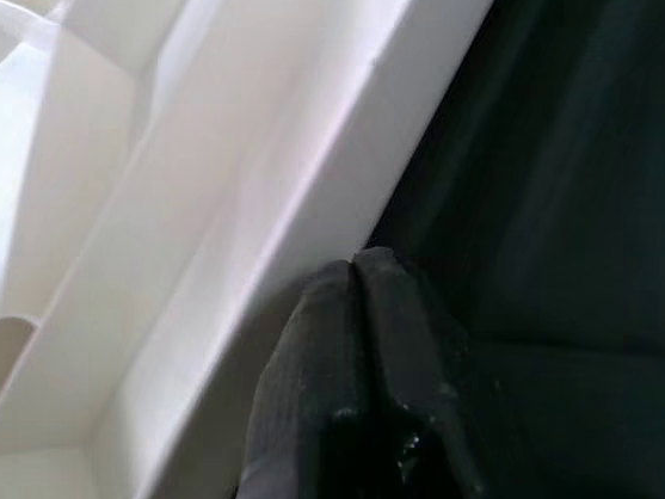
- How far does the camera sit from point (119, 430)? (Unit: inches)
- 4.7 inches
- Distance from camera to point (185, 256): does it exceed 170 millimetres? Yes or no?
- no
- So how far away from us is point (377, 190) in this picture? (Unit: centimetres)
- 9.7 centimetres
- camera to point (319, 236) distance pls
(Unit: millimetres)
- 88 millimetres
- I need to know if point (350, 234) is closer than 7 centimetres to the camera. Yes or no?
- no
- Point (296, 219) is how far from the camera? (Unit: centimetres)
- 8.4 centimetres
